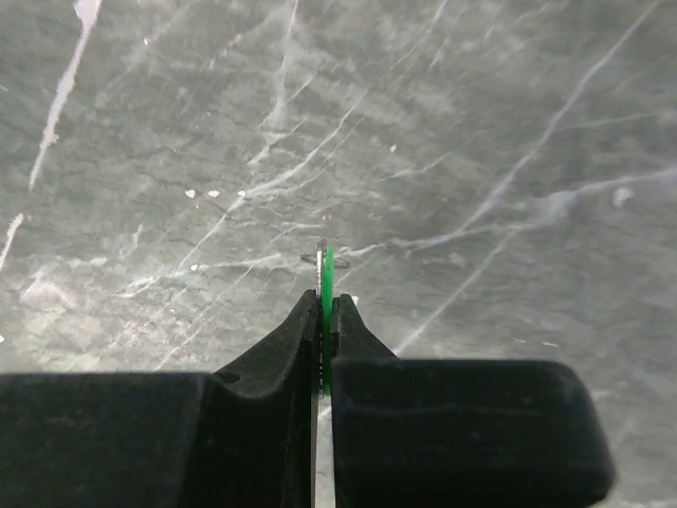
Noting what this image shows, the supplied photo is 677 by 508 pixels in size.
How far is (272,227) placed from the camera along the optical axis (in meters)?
0.198

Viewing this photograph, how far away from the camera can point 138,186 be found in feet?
0.635

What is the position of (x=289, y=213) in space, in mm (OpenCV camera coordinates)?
(-27, -18, 198)

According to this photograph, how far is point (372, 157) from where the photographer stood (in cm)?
19.5

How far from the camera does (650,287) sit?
8.23 inches

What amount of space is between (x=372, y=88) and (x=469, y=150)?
54 millimetres

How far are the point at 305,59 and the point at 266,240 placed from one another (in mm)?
85

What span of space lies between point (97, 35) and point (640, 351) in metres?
0.304

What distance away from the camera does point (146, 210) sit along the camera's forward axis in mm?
195

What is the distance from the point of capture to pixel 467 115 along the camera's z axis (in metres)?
0.194

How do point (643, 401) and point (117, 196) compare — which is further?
point (643, 401)

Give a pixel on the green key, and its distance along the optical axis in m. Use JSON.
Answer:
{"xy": [328, 277], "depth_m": 0.133}

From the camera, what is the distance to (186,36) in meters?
0.185

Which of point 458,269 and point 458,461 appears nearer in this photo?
point 458,461

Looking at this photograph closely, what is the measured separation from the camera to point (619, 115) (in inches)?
7.72

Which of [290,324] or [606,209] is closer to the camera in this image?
[290,324]

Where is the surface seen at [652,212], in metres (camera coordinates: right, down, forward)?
(0.151, -0.019, 0.203)

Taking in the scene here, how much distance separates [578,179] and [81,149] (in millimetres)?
235
